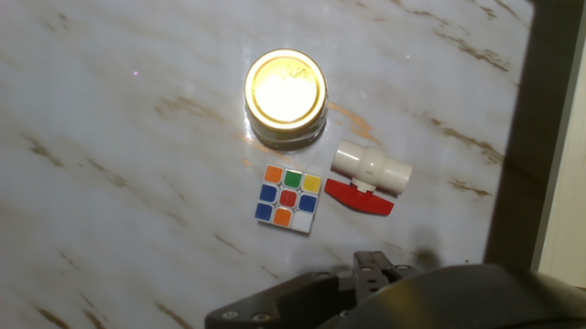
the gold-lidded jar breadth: 70 mm.
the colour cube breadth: 53 mm.
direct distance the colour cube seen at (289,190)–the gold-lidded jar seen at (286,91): 92 mm.
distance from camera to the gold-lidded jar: 358 mm.
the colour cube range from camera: 386 mm.
